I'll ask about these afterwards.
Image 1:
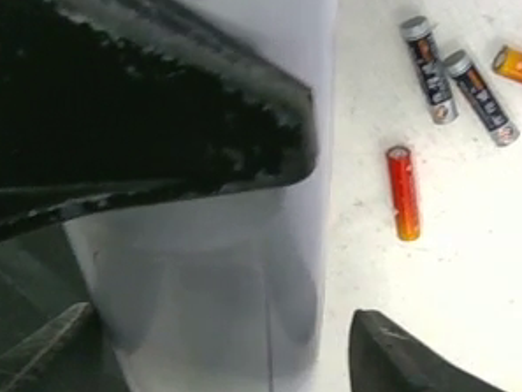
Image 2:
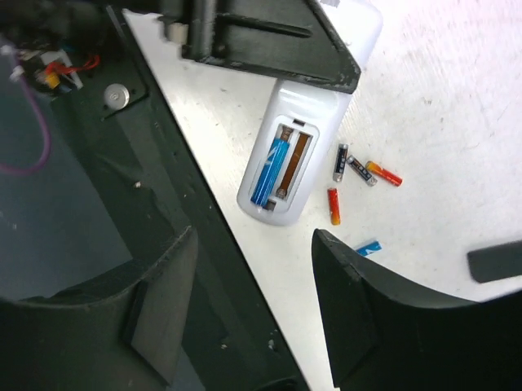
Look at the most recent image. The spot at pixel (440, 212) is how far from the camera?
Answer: 0.370 m
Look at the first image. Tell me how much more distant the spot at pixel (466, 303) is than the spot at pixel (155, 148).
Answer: 0.261 m
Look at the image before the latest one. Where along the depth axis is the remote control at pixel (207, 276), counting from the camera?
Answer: 0.107 m
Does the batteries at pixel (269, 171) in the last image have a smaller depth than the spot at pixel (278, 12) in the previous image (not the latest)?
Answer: no
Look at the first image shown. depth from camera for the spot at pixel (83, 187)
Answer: 0.080 m
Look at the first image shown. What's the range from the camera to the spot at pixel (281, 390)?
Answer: 0.136 m
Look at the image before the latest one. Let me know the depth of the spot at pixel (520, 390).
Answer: 0.366 m
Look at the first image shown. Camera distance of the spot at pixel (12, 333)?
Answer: 0.375 m
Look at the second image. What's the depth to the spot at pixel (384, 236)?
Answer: 0.383 m
